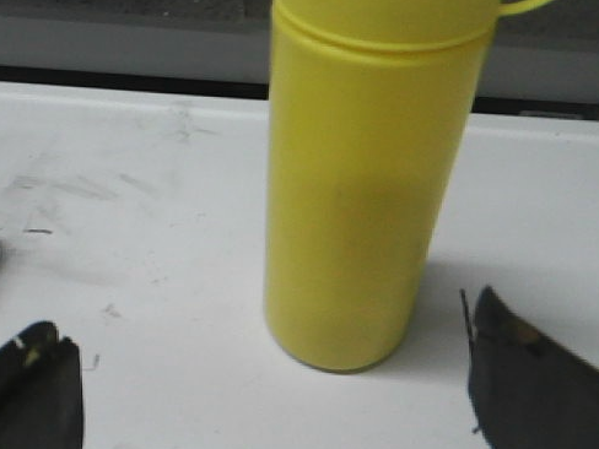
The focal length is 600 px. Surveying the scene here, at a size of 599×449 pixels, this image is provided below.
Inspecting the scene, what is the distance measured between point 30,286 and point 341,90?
19.0 cm

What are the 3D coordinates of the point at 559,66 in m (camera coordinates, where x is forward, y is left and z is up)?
(0.372, -0.155, 0.095)

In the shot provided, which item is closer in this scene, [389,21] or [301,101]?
[389,21]

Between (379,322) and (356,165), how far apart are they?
0.083 metres

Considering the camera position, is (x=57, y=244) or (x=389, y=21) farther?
(x=57, y=244)

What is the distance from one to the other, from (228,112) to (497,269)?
18.6 cm

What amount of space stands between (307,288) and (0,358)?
13.5 cm

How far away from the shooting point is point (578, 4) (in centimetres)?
33.4

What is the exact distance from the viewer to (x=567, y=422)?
0.086 metres

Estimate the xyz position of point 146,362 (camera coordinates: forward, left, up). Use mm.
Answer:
(248, 63, -56)

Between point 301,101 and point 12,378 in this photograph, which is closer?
point 12,378

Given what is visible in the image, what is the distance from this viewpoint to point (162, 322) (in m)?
0.262

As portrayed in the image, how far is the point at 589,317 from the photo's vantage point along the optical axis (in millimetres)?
281

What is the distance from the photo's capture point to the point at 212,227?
1.005ft

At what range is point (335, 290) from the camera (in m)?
0.213

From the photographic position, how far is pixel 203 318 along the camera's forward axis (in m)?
0.265

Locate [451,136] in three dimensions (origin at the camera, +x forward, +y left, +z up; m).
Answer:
(0.176, -0.043, 0.025)

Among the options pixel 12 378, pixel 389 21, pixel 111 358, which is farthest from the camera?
pixel 111 358

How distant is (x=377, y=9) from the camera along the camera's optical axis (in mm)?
137

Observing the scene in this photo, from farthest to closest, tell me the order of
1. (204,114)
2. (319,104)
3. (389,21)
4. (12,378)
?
(204,114) > (319,104) > (389,21) > (12,378)

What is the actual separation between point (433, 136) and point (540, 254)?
165 mm

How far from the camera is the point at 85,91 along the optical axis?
389 mm

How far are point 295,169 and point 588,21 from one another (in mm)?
245
